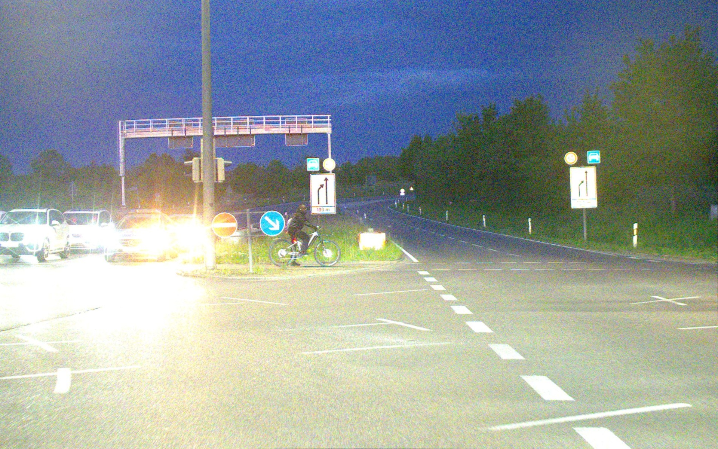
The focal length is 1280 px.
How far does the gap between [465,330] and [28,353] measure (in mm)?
5769

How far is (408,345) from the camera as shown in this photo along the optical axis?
14872 mm

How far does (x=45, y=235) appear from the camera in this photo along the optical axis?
130 ft

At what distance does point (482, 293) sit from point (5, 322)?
31.4ft

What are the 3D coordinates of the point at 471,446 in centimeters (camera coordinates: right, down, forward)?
(76, 149, 853)

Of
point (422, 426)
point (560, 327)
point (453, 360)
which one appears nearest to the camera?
point (422, 426)

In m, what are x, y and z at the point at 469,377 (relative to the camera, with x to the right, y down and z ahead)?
(1.05, 1.46, 11.95)

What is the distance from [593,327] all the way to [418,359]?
447 centimetres

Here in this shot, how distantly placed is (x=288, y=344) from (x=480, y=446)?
6.64 meters

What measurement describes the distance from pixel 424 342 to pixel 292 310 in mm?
5216

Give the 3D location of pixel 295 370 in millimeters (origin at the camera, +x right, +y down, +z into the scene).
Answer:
(-603, 1480, 12698)

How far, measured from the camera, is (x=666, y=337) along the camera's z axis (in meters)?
15.9

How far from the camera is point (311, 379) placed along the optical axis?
39.4 ft

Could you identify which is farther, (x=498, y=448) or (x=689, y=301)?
(x=689, y=301)

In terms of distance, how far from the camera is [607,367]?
42.0 ft

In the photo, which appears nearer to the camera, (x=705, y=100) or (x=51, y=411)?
(x=51, y=411)

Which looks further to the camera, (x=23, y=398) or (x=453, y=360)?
(x=453, y=360)

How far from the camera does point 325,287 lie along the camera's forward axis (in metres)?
25.8

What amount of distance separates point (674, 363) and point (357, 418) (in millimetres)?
4955

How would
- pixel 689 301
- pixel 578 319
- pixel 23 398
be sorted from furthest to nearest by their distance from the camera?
pixel 689 301, pixel 578 319, pixel 23 398

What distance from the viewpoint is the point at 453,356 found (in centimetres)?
1387

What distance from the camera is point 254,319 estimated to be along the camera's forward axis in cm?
1846

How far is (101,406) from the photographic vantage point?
33.6ft
